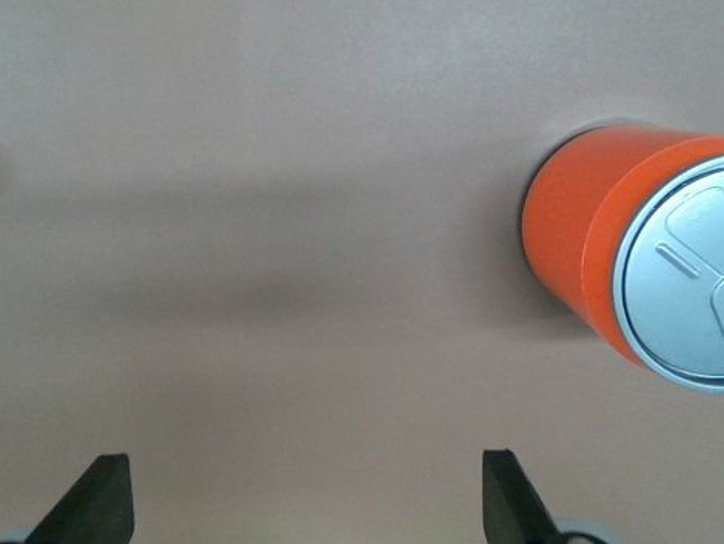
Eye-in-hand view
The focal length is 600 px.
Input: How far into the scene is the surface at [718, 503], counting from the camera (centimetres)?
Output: 68.1
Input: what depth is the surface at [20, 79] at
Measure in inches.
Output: 22.0
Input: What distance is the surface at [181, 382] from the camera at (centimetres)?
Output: 64.6
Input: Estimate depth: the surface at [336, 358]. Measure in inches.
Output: 25.1
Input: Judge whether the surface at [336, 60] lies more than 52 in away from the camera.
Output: no
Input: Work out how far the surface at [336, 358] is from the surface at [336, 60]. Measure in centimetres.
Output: 30.2
